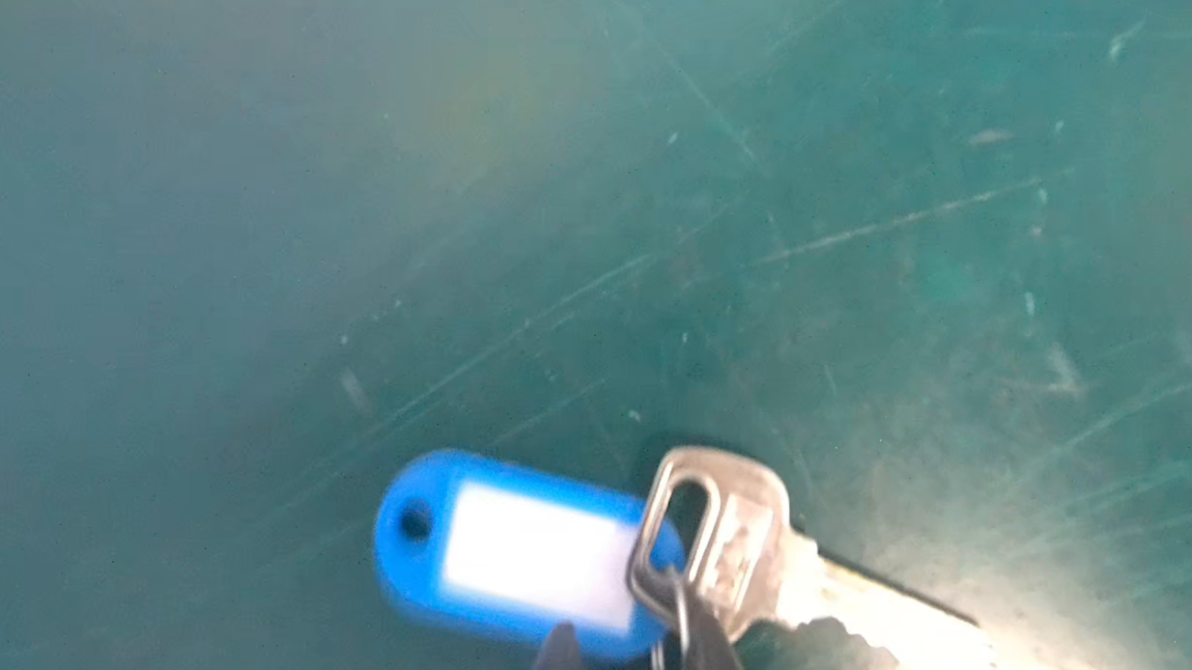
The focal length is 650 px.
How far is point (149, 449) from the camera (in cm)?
11.1
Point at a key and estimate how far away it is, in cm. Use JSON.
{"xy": [761, 575], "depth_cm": 9.8}
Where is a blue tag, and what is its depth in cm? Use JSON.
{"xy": [503, 544], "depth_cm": 10.0}
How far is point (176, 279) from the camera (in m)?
0.113
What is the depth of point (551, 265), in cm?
10.6
